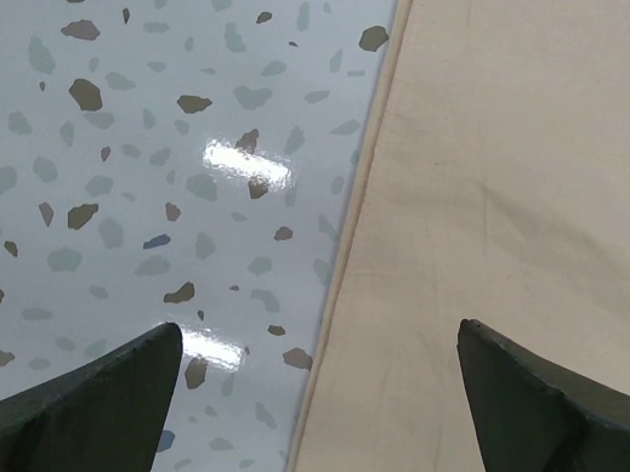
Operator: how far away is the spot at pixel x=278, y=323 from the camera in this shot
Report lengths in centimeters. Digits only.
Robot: 28.5
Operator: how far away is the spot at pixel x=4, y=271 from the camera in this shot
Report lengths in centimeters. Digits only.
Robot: 28.4
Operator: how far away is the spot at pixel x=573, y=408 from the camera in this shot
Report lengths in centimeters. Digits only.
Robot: 7.6
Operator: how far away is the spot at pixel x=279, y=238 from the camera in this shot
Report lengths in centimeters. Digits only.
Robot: 28.7
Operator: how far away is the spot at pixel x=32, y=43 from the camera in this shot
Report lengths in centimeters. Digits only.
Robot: 28.8
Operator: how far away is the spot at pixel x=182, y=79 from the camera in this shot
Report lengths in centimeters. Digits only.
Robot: 28.9
